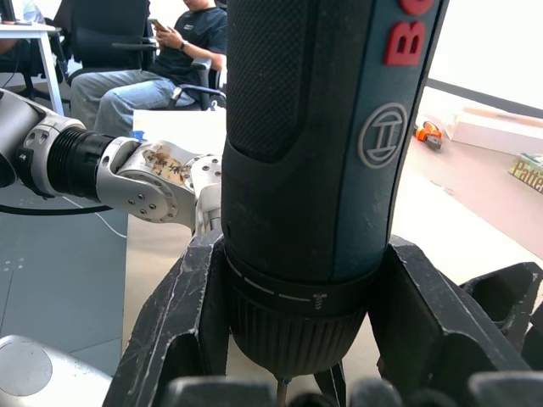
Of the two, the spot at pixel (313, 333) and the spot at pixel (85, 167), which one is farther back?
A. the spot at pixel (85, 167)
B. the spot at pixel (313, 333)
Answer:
A
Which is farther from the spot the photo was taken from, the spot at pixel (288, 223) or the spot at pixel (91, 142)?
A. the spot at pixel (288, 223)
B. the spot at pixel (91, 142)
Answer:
B
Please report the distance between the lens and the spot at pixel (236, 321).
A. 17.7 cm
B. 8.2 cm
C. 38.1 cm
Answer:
B
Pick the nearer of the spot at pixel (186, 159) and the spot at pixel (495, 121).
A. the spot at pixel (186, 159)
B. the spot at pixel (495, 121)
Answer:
A
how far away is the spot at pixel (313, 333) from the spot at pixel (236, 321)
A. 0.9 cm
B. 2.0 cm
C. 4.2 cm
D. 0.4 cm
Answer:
B
